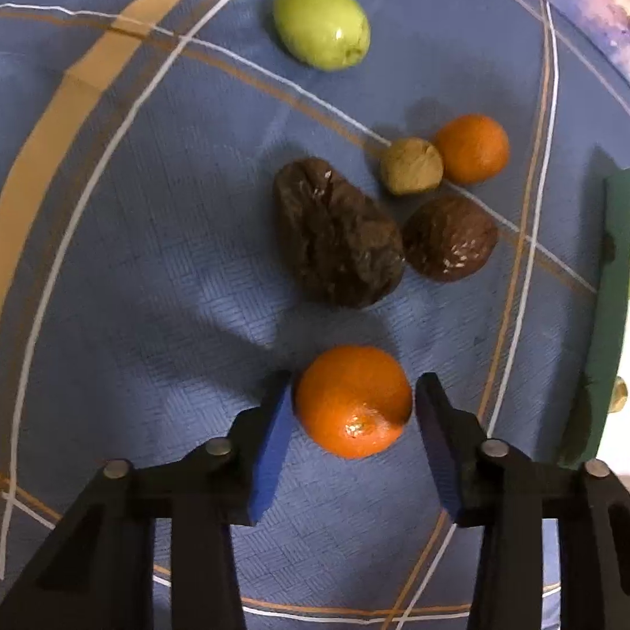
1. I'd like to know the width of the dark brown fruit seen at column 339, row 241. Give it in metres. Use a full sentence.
The dark brown fruit seen at column 339, row 241 has a width of 0.036 m.
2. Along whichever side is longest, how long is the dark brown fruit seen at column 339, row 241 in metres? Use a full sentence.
At full length, the dark brown fruit seen at column 339, row 241 measures close to 0.056 m.
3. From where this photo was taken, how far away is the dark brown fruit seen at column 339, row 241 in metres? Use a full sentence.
Relative to the camera, the dark brown fruit seen at column 339, row 241 sits at a depth of 0.108 m.
